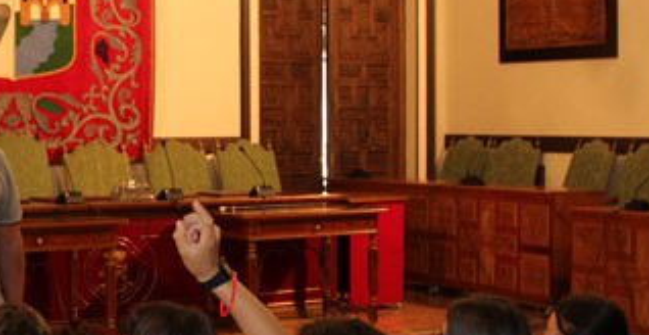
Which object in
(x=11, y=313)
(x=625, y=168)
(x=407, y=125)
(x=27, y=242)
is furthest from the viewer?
(x=407, y=125)

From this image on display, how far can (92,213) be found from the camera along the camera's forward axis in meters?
9.24

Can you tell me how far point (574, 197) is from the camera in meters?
10.1

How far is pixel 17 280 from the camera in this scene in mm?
4342

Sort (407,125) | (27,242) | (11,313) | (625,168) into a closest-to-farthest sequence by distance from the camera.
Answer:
1. (11,313)
2. (27,242)
3. (625,168)
4. (407,125)

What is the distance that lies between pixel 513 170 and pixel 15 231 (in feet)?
24.5

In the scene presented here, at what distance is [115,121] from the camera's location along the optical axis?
424 inches

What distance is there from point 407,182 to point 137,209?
8.97 ft

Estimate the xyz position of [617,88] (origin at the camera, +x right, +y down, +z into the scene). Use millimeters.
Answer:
(2115, -565, 10883)

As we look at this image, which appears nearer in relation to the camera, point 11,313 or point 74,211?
point 11,313

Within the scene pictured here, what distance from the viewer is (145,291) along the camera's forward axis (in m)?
9.50

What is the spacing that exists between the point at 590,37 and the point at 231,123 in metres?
2.76

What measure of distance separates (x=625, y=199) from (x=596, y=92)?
1055mm

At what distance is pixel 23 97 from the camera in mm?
10380

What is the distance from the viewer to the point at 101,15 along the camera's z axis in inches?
422

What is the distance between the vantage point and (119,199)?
9.65 metres

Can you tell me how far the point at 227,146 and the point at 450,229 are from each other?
5.86 feet

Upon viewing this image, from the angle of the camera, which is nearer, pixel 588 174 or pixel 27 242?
pixel 27 242

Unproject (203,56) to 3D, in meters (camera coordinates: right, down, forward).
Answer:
(-0.93, -0.85, 11.26)

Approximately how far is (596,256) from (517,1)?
2934 mm

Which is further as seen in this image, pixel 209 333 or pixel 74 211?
pixel 74 211

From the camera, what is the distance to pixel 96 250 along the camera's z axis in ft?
30.0

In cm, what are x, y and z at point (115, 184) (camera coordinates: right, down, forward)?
(-148, 12, 1032)
